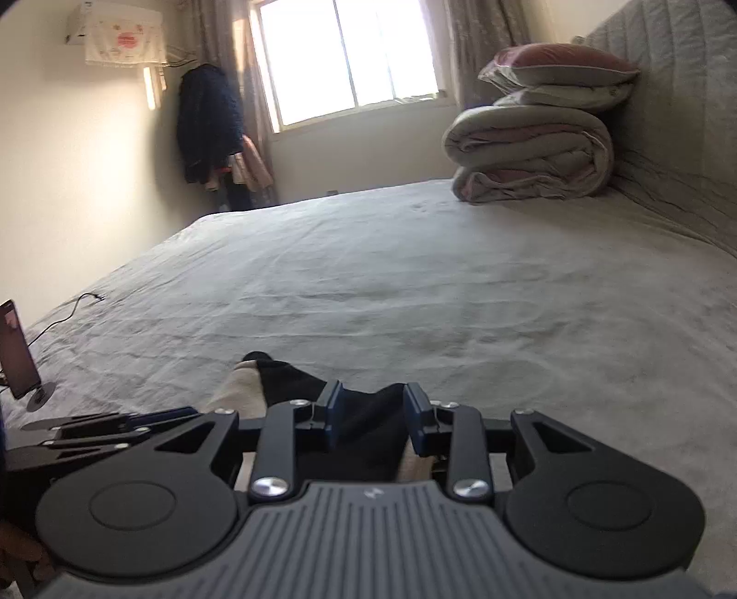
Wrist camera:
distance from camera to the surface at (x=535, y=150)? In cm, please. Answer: 81.3 centimetres
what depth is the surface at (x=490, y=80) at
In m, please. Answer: 1.132 metres
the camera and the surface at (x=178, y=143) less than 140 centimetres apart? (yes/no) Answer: no
